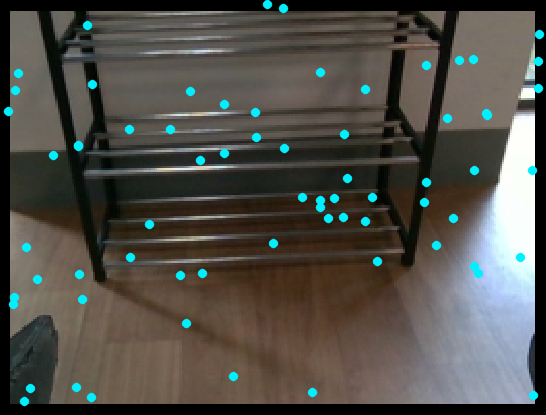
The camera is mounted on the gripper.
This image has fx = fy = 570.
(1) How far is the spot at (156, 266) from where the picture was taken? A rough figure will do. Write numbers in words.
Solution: Thirty-six inches.
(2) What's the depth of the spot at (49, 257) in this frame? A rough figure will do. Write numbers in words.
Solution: Thirty-seven inches.
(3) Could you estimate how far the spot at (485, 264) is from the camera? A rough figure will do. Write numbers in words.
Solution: Thirty-seven inches.
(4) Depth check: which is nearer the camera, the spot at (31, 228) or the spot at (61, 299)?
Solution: The spot at (61, 299).
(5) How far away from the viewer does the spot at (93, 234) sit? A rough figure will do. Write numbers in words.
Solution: Thirty-three inches.
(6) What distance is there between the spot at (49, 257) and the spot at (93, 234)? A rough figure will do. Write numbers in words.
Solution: Six inches.
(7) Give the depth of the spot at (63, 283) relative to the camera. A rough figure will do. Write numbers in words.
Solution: Thirty-four inches.
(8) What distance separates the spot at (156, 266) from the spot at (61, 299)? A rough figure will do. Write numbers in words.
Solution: Six inches.
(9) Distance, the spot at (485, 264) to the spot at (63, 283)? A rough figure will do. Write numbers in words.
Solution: Twenty-six inches.
